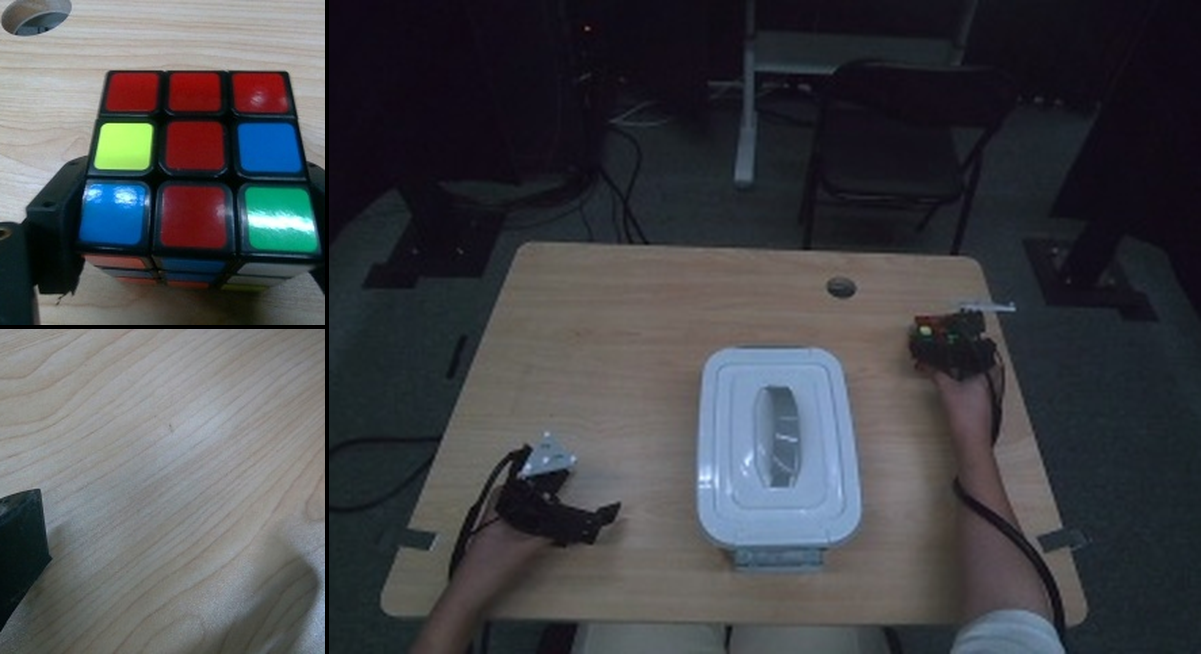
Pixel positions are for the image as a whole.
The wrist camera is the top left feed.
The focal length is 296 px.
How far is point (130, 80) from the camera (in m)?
0.09
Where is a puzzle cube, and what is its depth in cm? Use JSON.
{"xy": [194, 165], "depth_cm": 7.2}
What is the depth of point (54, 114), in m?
0.16
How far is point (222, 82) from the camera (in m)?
0.08
